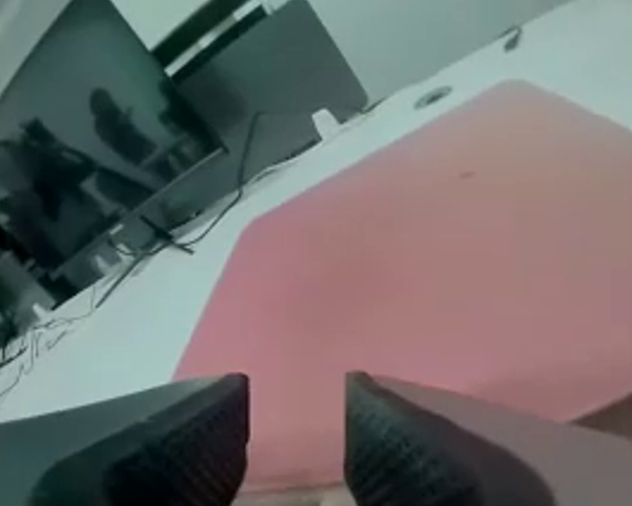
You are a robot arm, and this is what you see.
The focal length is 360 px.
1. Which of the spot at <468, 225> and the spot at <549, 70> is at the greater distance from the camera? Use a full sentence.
For the spot at <468, 225> versus the spot at <549, 70>, the deeper object is the spot at <549, 70>.
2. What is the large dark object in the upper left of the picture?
It is a screen with dark reflections on it.
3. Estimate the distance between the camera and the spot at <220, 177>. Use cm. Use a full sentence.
The estimated depth of the spot at <220, 177> from the camera is 74.5 cm.
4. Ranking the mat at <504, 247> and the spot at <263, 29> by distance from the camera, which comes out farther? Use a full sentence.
Of the mat at <504, 247> and the spot at <263, 29>, the camera is farther from the spot at <263, 29>.
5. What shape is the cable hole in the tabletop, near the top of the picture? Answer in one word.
Round
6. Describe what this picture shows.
A gripper with two dark fingers is held over a white table with a pink mat, with a screen and some cables toward the left.
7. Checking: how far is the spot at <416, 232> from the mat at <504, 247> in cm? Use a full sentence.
The direct distance between the spot at <416, 232> and the mat at <504, 247> works out to 8.2 cm.
